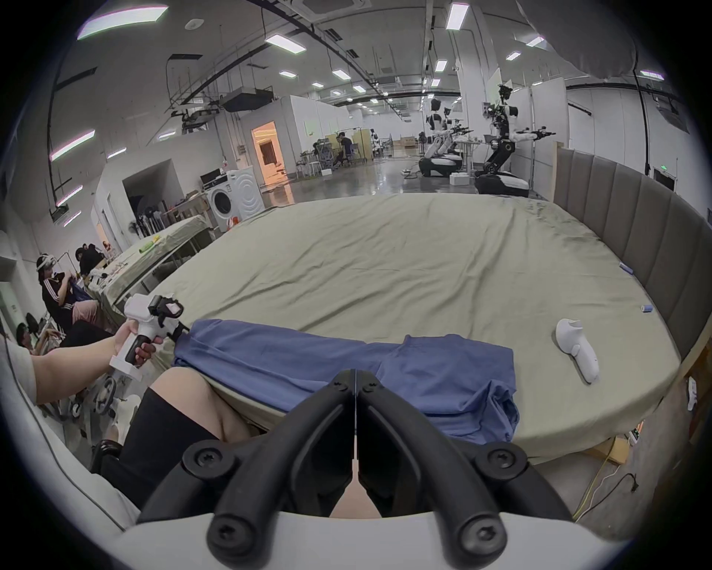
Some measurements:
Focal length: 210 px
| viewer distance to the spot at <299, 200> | 373 cm |
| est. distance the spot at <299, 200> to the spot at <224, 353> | 391 cm |
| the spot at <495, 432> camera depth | 17 cm |
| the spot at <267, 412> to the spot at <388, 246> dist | 51 cm |
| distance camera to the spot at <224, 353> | 34 cm |
